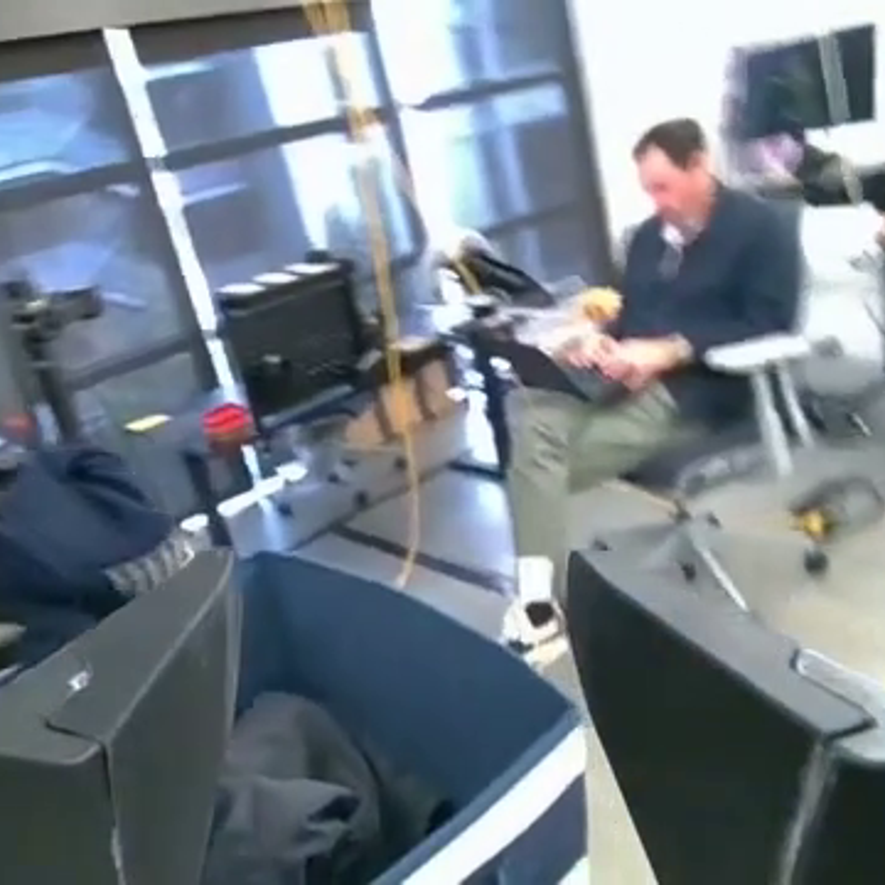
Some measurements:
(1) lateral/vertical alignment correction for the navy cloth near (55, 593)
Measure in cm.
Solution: Translate 16 centimeters to the left and 15 centimeters down.
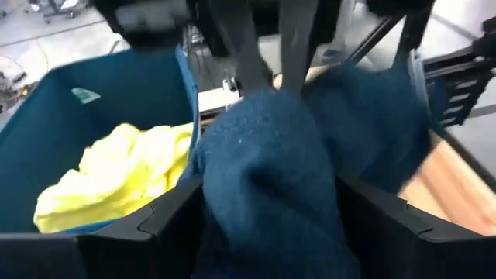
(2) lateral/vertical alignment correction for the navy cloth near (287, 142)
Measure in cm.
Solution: Translate 0 centimeters to the right and 3 centimeters up.
